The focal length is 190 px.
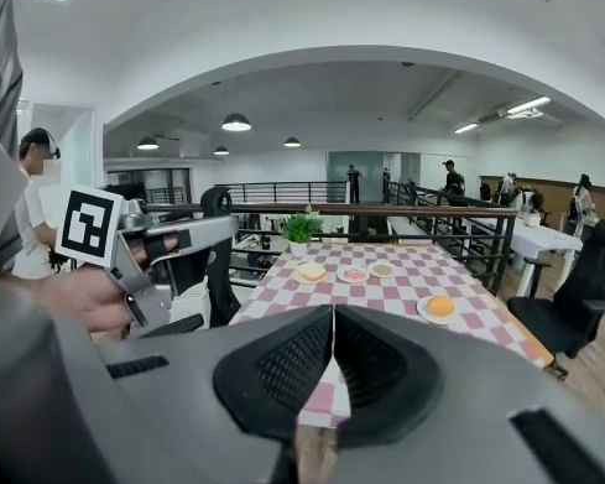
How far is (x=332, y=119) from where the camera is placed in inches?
190.97

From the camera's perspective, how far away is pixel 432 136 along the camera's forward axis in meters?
4.252

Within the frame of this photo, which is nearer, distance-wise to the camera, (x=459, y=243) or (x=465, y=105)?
(x=459, y=243)

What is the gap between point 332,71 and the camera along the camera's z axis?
264.1 cm

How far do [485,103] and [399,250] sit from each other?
4.912 metres

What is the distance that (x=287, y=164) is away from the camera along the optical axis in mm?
5996

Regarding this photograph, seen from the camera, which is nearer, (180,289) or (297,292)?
(180,289)

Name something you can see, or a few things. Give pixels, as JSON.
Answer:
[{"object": "dark railing", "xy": [483, 235]}]

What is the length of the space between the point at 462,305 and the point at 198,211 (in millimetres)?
2020

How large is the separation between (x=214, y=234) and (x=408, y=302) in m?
0.697

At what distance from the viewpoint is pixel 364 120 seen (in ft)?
15.227

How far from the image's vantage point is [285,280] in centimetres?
85.8

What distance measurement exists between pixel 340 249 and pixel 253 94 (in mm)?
4434

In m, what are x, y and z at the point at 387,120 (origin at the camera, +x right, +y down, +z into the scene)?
(2.488, -3.618, 4.464)

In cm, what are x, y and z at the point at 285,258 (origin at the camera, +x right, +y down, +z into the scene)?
(-9.9, 9.2, 108.2)

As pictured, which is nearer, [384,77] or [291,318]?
[291,318]

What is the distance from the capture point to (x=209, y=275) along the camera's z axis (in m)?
1.046

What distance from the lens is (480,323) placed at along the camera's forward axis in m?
0.444
